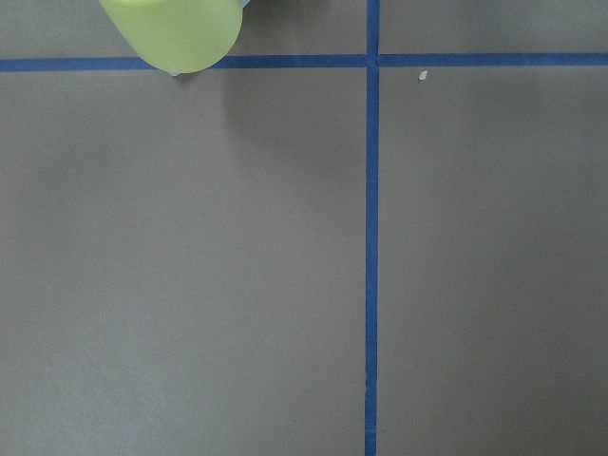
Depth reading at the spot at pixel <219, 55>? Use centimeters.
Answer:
26.5
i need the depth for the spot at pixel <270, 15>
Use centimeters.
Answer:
34.3
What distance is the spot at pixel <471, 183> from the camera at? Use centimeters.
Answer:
35.0
